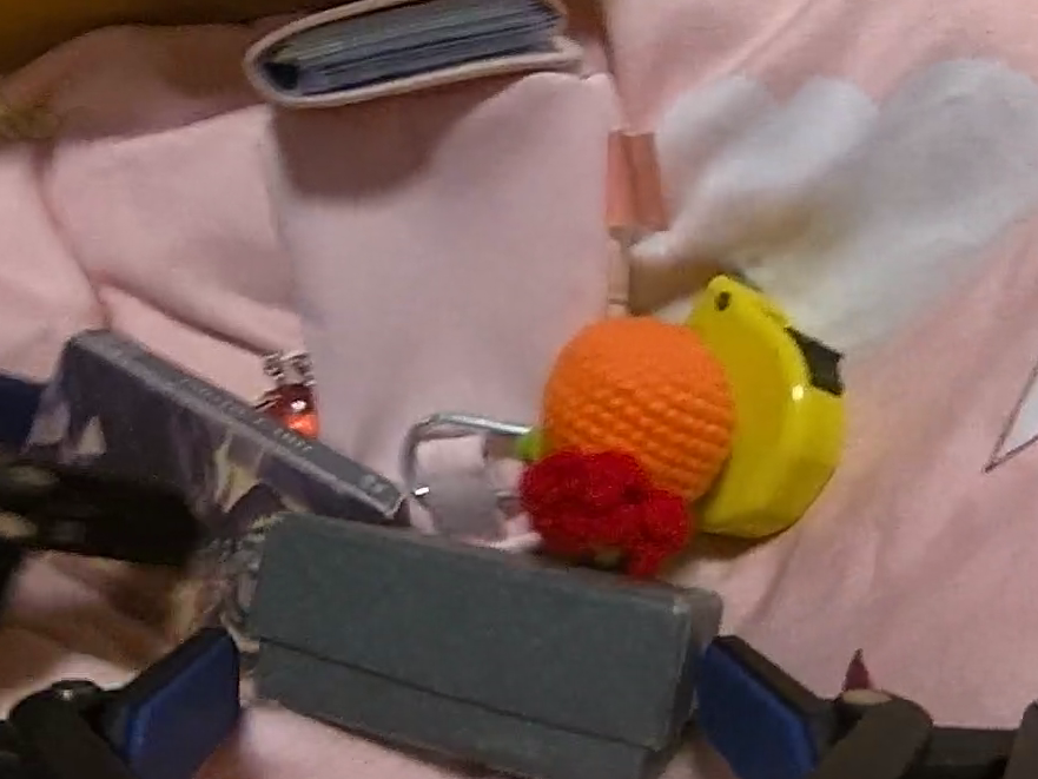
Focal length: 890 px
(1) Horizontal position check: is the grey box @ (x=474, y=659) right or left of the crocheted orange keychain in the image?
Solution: left
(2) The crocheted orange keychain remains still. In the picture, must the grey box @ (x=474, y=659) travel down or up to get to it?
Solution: up
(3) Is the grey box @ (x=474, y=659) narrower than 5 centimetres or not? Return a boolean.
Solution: true
